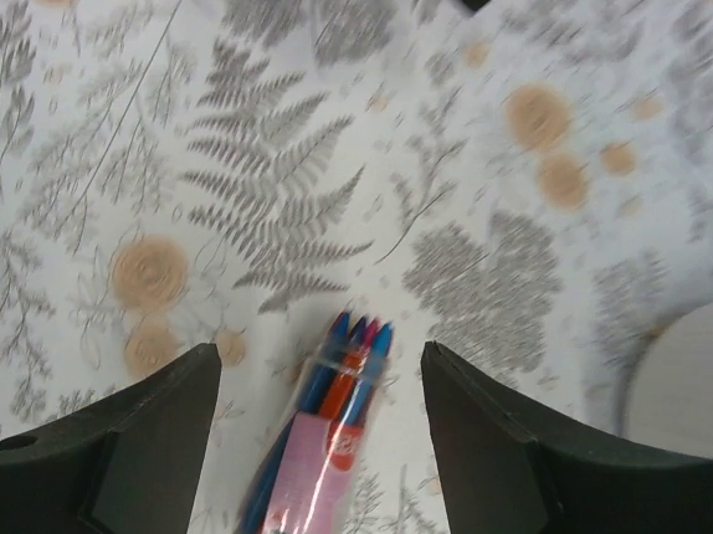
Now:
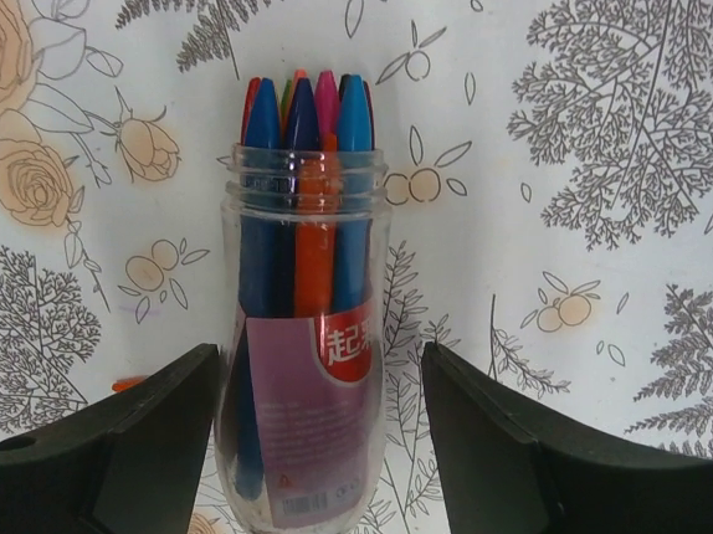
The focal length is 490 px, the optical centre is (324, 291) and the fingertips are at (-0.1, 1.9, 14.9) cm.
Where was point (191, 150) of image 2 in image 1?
[252, 354]
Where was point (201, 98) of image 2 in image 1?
[266, 329]
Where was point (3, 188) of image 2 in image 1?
[131, 351]
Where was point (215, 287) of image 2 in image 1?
[243, 434]
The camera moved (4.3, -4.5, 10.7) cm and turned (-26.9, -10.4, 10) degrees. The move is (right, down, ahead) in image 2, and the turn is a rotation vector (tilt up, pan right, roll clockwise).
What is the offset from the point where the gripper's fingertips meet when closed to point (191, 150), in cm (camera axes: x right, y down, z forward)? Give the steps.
In image 1: (252, 354)
Lens distortion: small
Corrected for the turn = (252, 354) rotated by (26.9, 10.4, -10) degrees = (333, 122)
Disparity in x = 333 - 191 = 142 px
Pixels from centre = 333 - 324 = 9 px
Depth = (focal length * move right - pixels from centre * move ahead) / disparity = (490 * 4.3 - 9 * 10.7) / 142 = (2107 - 96.3) / 142 = 2010.7 / 142 = 14.2 cm
Right of the camera = (x - centre x) * depth / focal length = (191 - 324) * 14.2 / 490 = -3.9 cm
Down from the camera = (y - centre y) * depth / focal length = (150 - 291) * 14.2 / 490 = -4.1 cm
From the fingertips = (right, down, depth) - fingertips = (-3.9, -4.1, 14.2) - (-0.1, 1.9, 14.9) = (-3.8, -6.0, -0.7) cm
Between the fingers? no
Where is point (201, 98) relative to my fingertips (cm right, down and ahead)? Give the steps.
In image 1: (266, 329)
Lens distortion: small
Corrected for the turn = (266, 329) rotated by (26.9, 10.4, -10) degrees = (342, 92)
Disparity in x = 342 - 201 = 141 px
Pixels from centre = 342 - 324 = 18 px
Depth = (focal length * move right - pixels from centre * move ahead) / disparity = (490 * 4.3 - 18 * 10.7) / 141 = (2107 - 192.6) / 141 = 1914.4 / 141 = 13.6 cm
Right of the camera = (x - centre x) * depth / focal length = (201 - 324) * 13.6 / 490 = -3.4 cm
Down from the camera = (y - centre y) * depth / focal length = (98 - 291) * 13.6 / 490 = -5.4 cm
From the fingertips = (right, down, depth) - fingertips = (-3.4, -5.4, 13.6) - (-0.1, 1.9, 14.9) = (-3.3, -7.3, -1.3) cm
Between the fingers? no
